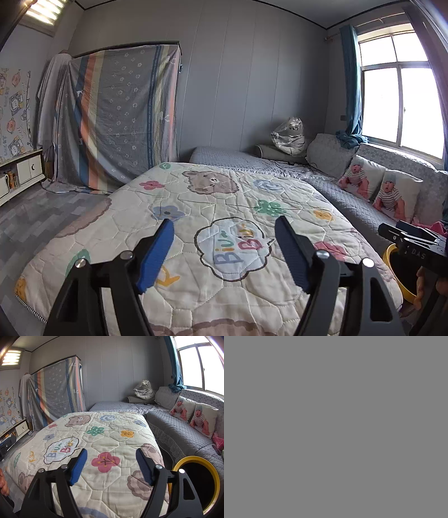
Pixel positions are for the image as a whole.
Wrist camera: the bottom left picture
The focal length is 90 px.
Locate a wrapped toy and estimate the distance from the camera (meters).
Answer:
(144, 390), 1.828 meters

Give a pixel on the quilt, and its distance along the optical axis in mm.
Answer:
(98, 448), 309 mm

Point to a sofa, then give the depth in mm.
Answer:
(182, 431), 605 mm

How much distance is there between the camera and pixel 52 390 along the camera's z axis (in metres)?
1.444

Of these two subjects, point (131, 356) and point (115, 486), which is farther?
point (131, 356)

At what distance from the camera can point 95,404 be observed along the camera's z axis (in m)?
1.823

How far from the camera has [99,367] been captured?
1772 mm

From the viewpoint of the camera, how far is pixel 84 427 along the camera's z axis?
1.600 ft

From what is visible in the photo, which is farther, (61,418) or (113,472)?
(61,418)

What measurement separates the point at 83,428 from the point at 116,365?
2047mm

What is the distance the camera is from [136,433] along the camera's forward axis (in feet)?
1.239

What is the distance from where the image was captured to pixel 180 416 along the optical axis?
0.906 metres

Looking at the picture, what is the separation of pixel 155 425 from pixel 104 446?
89.9 cm

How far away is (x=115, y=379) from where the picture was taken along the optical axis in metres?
1.936

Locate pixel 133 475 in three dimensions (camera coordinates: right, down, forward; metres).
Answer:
(0.054, 0.122, 0.189)

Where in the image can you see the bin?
(196,483)

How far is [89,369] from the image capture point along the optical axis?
1.773 metres

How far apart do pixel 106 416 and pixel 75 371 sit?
1.433 metres

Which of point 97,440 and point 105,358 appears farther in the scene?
point 105,358

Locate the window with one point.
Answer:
(196,361)

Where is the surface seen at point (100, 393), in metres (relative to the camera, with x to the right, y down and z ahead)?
(-0.296, -0.859, 2.071)

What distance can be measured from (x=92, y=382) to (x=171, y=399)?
187.2 cm
